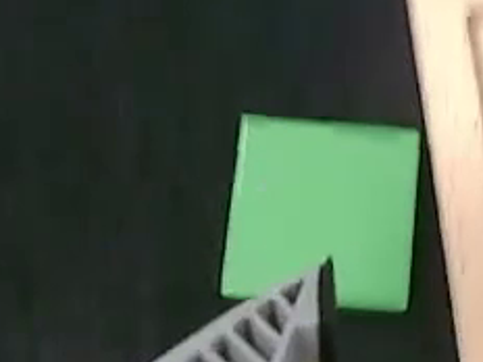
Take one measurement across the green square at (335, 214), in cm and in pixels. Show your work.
Physical size ≈ 3.5 cm
Opposite edges: (229, 205), (415, 222)
Apparent size = √((415 - 229)² + (222 - 205)²) = 187 px
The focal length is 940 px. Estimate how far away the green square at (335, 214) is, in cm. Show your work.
Distance = focal length × physical size / apparent size = 940 × 3.5 / 187 = 17.6 cm
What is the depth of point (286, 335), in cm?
11.1
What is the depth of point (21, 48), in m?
0.194
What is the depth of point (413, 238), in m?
0.186
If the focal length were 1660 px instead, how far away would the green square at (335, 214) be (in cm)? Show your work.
Distance = focal length × physical size / apparent size = 1660 × 3.5 / 187 = 31.1 cm
